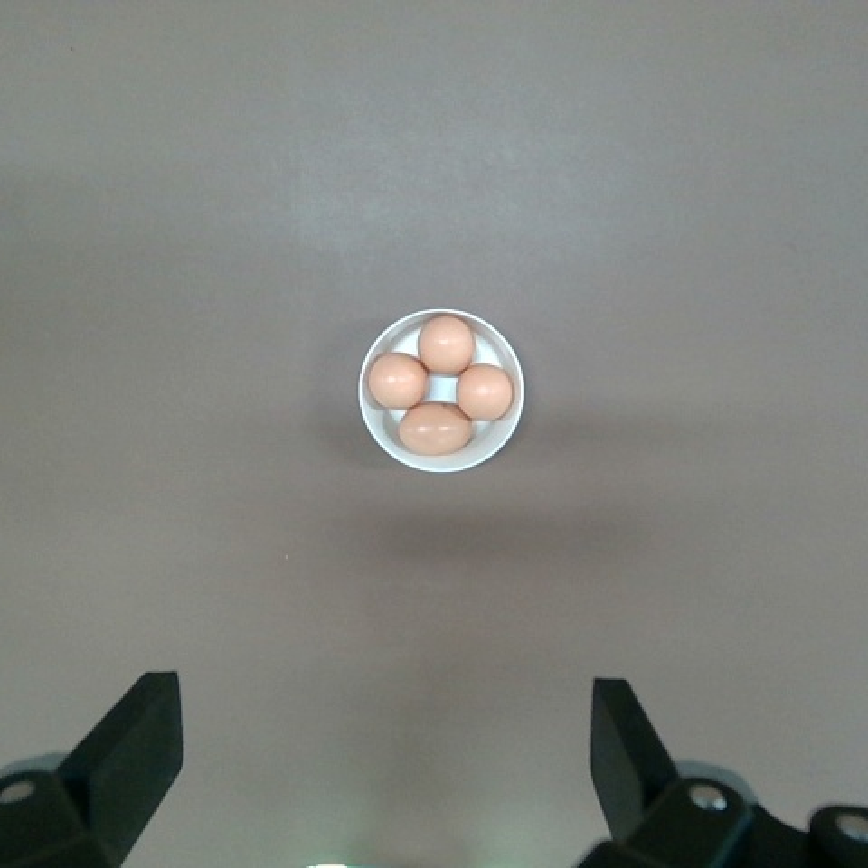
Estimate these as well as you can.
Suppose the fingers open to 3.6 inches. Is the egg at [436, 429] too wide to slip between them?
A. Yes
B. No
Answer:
B
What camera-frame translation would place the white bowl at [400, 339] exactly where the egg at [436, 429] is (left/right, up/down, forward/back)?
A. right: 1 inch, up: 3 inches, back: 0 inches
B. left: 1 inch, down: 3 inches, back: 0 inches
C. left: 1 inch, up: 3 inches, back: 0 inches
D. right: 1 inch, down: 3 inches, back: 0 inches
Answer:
D
